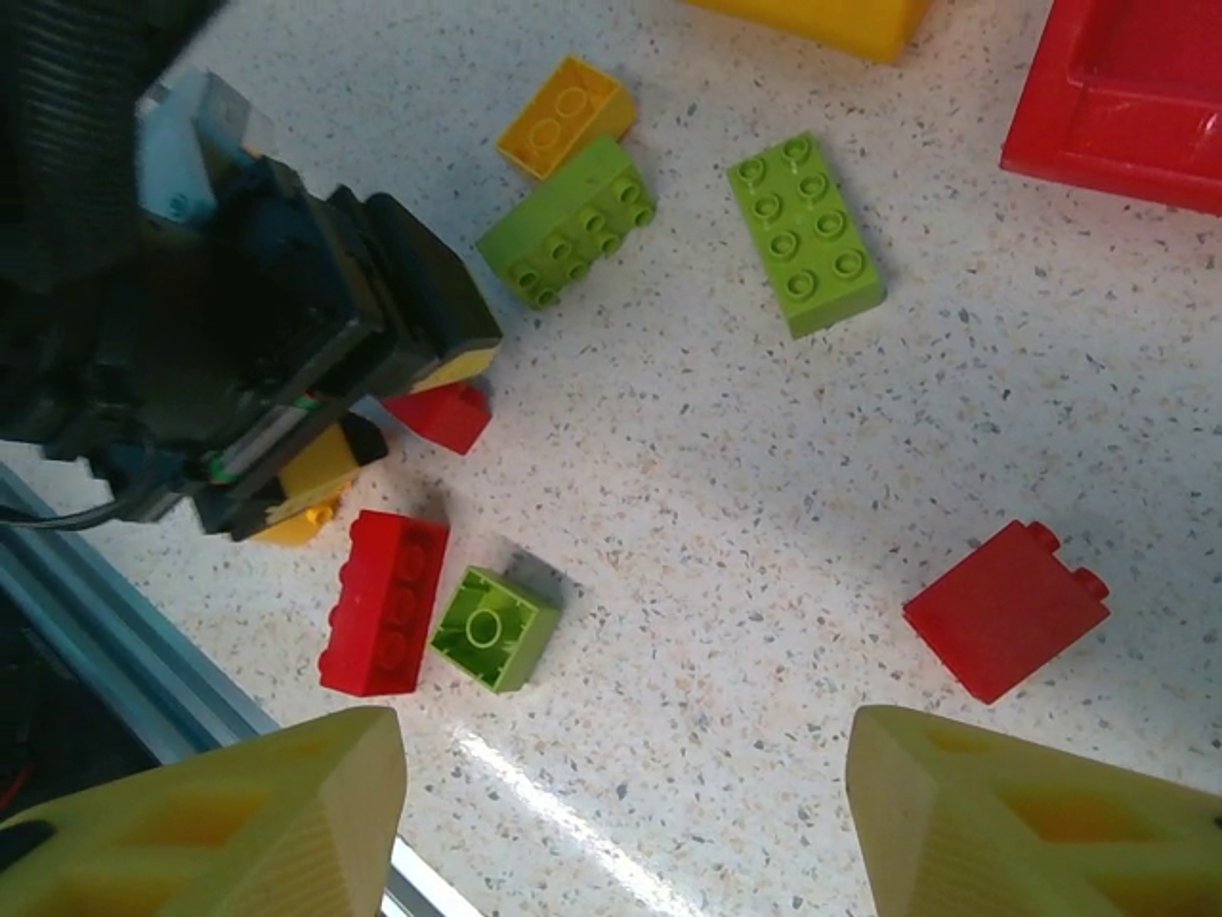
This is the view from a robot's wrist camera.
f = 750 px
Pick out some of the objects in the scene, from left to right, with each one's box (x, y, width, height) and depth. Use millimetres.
- red toy brick: [319, 510, 130, 187]; 257 mm
- green toy brick: [432, 567, 127, 126]; 261 mm
- green toy brick: [477, 136, 178, 173]; 268 mm
- yellow toy brick: [496, 57, 140, 123]; 295 mm
- green toy brick: [729, 134, 157, 204]; 243 mm
- red toy brick: [905, 522, 204, 181]; 192 mm
- red toy brick: [1002, 0, 220, 214]; 199 mm

